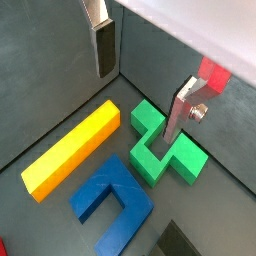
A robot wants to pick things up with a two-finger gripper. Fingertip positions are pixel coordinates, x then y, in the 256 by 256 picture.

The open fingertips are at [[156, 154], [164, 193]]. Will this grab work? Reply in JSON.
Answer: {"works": true}

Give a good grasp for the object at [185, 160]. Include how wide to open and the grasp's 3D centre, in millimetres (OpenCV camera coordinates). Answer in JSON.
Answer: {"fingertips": [[160, 151], [170, 179]], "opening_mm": 47, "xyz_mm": [79, 53, 309]}

